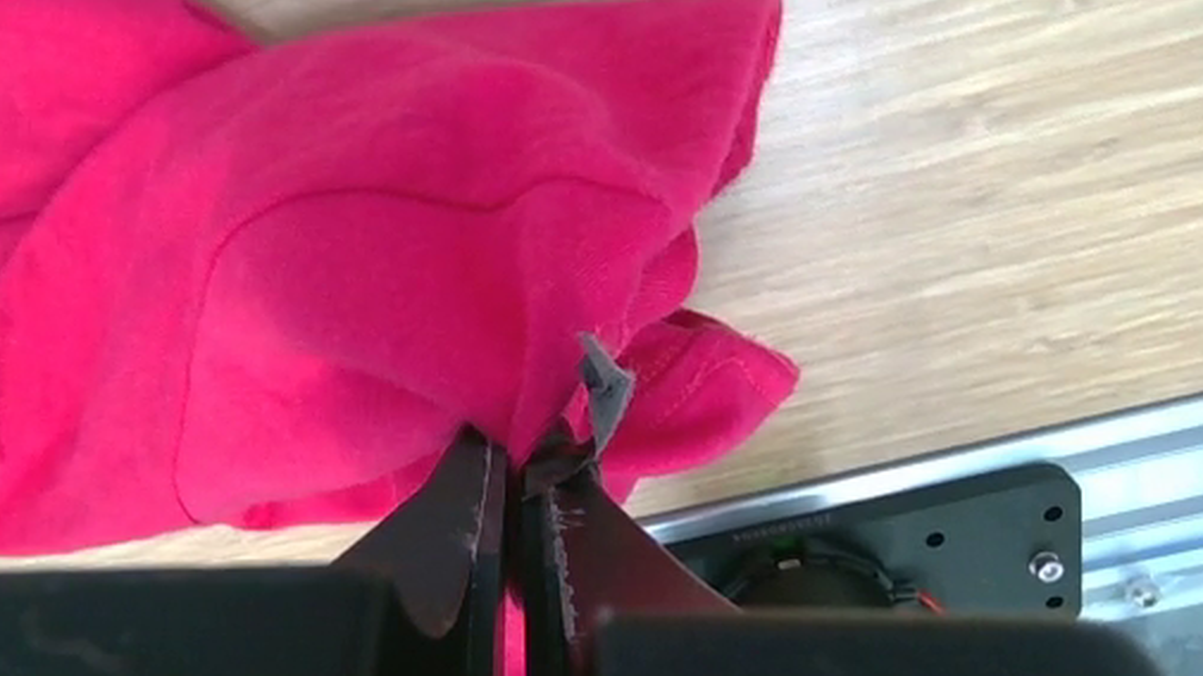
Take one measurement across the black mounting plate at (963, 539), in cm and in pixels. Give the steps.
Actual size: about 13.7 cm
Edge pixels: (682, 540), (1080, 540)
Size in pixels = 1080 - 682 = 398 px
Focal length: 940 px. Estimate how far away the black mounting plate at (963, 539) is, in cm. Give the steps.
Depth = focal length * actual size / size in pixels = 940 * 13.7 / 398 = 32.4 cm
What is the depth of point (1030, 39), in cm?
25.5
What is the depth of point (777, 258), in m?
0.282
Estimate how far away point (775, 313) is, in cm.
28.9
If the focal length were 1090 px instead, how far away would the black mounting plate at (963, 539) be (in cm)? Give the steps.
Depth = focal length * actual size / size in pixels = 1090 * 13.7 / 398 = 37.5 cm
